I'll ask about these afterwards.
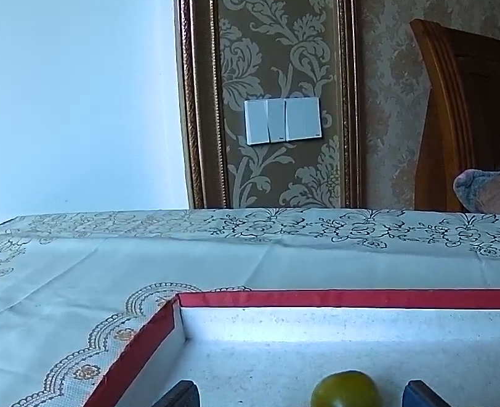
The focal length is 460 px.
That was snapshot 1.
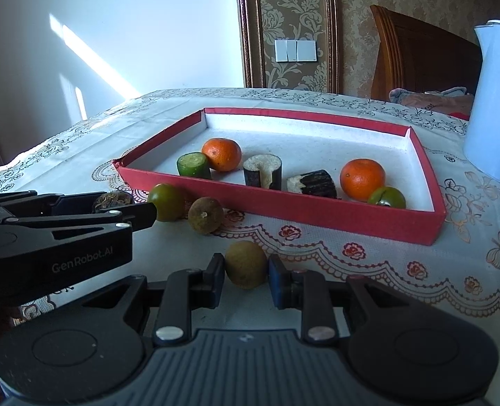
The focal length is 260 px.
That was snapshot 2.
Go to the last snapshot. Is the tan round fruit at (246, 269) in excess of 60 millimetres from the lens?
yes

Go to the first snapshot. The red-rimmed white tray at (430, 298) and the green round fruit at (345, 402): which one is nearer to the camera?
The green round fruit, by the look of it.

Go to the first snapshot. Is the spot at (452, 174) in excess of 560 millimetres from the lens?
yes

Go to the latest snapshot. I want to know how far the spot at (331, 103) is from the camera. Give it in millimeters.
Approximately 505 millimetres.

